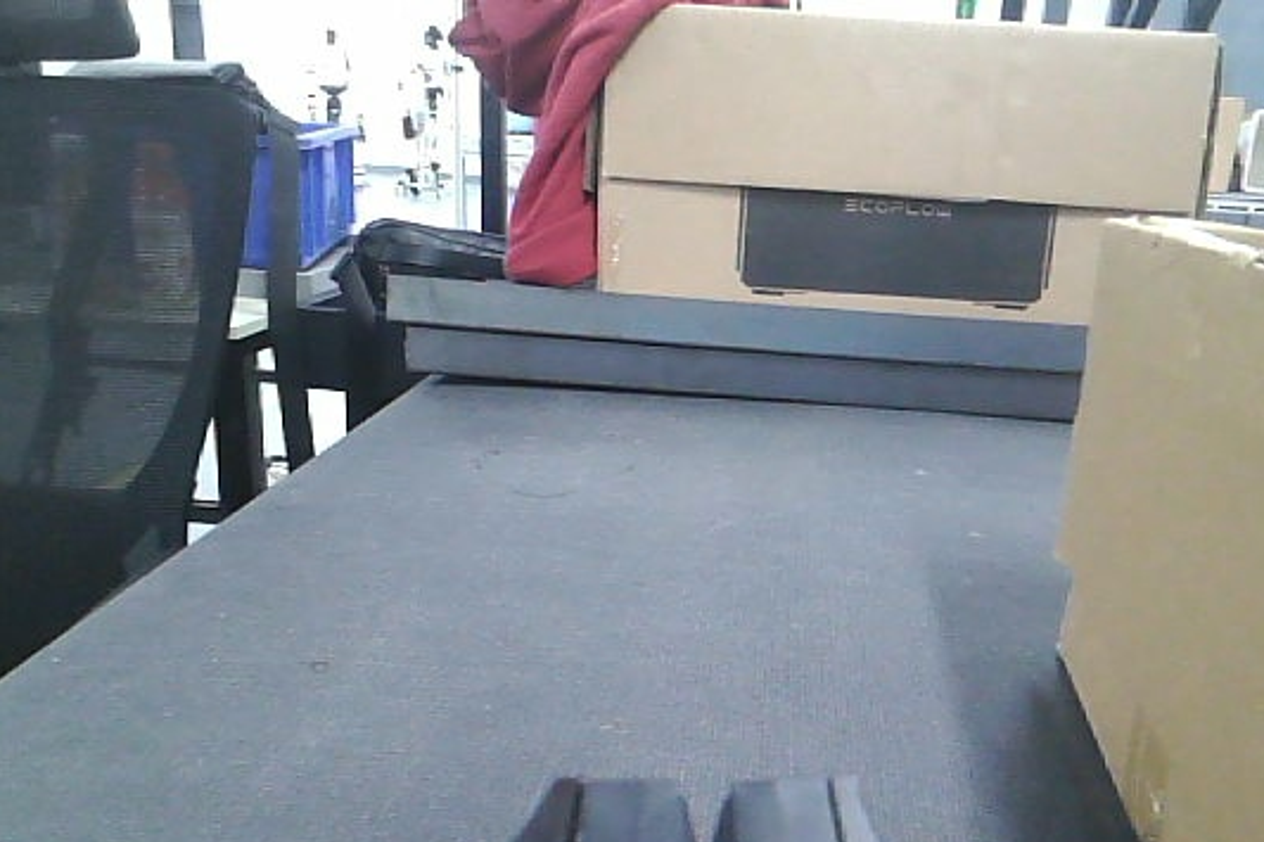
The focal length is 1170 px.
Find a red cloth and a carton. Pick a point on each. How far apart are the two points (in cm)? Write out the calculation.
Red cloth: pixel (548, 53), depth ≈ 97.3 cm
Carton: pixel (795, 160), depth ≈ 93.7 cm
Difference across the image ≈ 22.3 cm
Depth difference = 97.3 - 93.7 = 3.6 cm
Distance = sqrt(difference across the image^2 + depth difference^2) = sqrt(22.3^2 + 3.6^2) = 22.6 cm
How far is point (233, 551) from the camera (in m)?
0.621
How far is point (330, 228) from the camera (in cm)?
166.7
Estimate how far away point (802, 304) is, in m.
0.966
